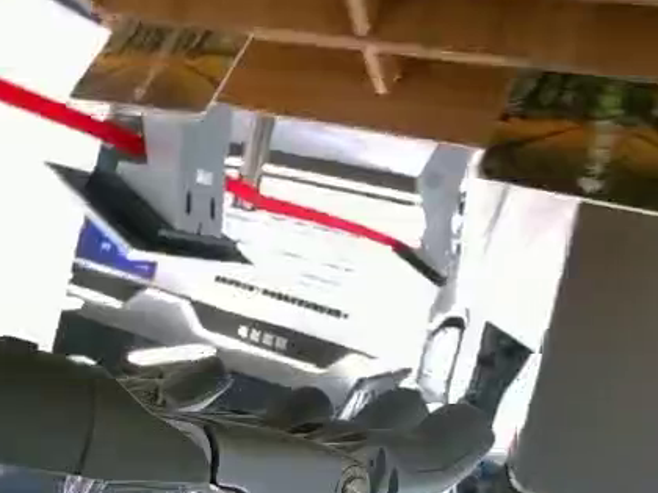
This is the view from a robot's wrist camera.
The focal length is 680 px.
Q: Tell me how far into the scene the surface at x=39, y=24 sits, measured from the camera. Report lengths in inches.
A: I'd say 134.2in.
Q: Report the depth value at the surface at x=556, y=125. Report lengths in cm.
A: It's roughly 17.1cm from the lens.
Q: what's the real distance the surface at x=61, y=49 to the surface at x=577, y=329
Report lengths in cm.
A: Straight line: 379.6cm.
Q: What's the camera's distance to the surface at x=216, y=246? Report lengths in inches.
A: The depth is 61.6in.
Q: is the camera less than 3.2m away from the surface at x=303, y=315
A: no
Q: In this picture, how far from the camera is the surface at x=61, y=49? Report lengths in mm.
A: Depth: 3568mm.
